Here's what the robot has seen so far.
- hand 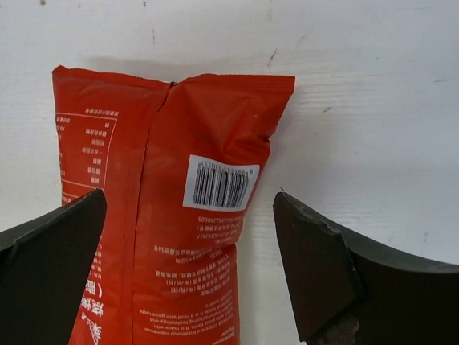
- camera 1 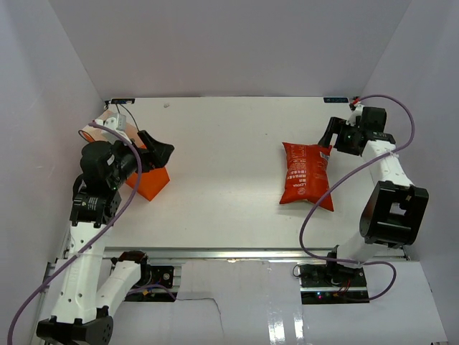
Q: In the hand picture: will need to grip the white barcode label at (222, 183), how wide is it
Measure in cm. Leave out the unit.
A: 2.9
